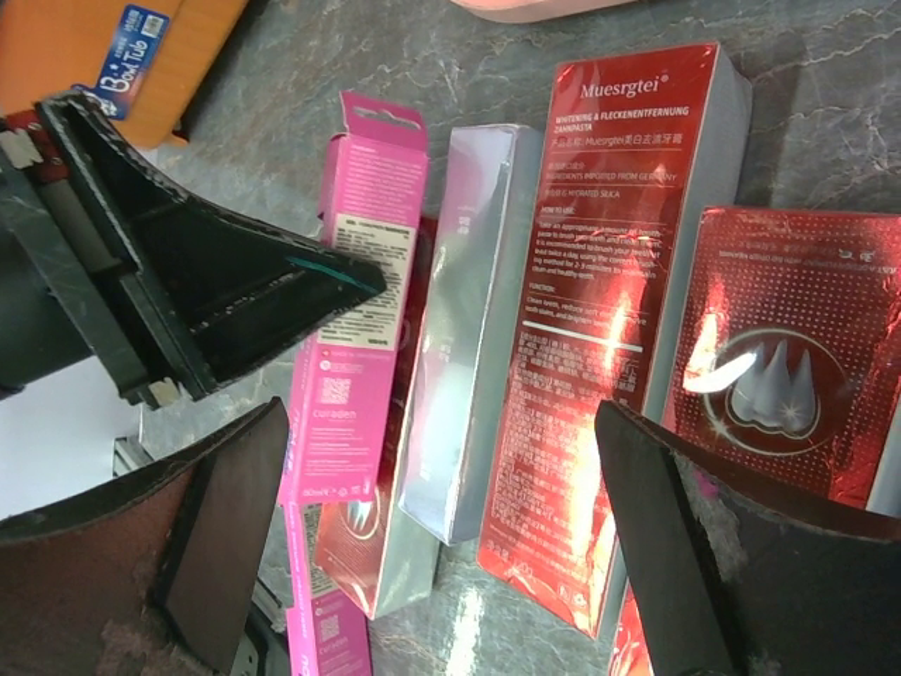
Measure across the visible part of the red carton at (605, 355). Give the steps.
Physical size: about 19.0 cm
Edges: (558, 614), (661, 50)
Size in pixels = sqrt((661 - 558)^2 + (614 - 50)^2) = 573 px
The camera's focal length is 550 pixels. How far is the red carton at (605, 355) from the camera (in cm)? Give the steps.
Depth = focal length * physical size / size in pixels = 550 * 19.0 / 573 = 18.2 cm
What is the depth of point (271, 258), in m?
0.202
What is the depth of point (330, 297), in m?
0.218
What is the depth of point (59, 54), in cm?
38.1
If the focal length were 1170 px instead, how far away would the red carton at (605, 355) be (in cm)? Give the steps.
Depth = focal length * physical size / size in pixels = 1170 * 19.0 / 573 = 38.8 cm
